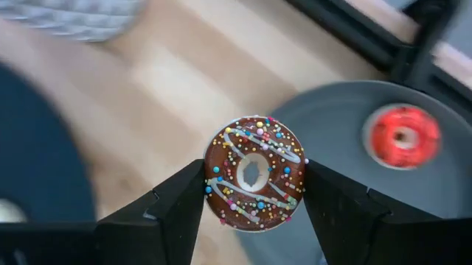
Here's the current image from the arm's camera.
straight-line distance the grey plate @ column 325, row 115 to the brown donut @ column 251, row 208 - 13.4 centimeters
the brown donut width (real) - 4.0 centimeters
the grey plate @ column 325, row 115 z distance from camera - 20.1 centimeters
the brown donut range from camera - 9.5 centimeters
